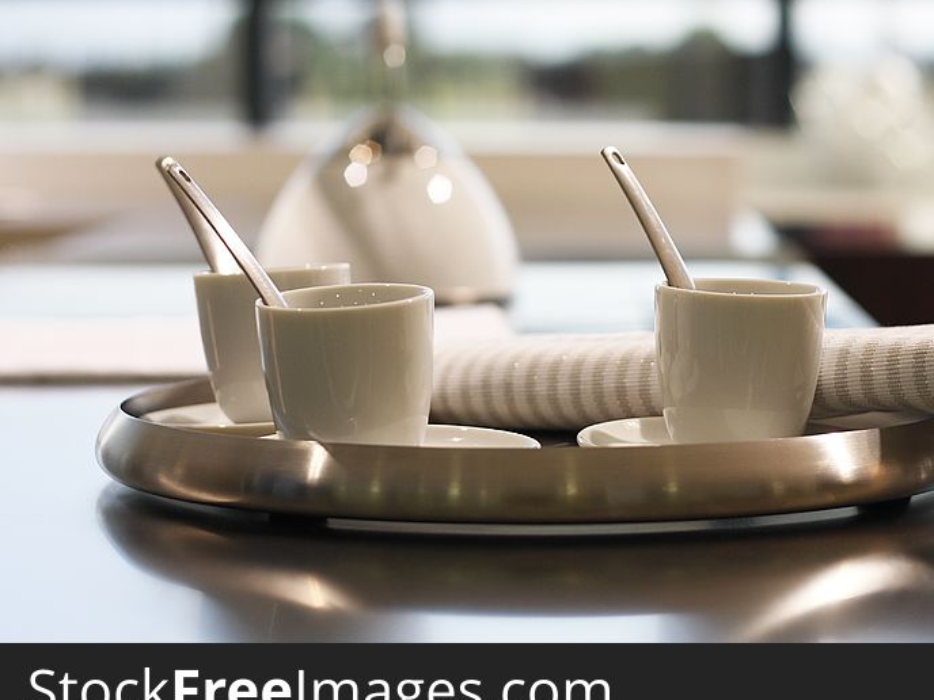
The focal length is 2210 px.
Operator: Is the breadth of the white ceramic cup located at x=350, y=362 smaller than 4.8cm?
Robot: No.
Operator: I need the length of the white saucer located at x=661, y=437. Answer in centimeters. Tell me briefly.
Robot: End to end, the white saucer located at x=661, y=437 spans about 13.0cm.
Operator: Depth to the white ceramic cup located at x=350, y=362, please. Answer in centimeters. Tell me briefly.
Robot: The camera is separated from the white ceramic cup located at x=350, y=362 by 77.5cm.
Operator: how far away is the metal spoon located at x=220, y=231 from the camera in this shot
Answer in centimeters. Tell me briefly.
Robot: The metal spoon located at x=220, y=231 sits 80.0cm from the camera.
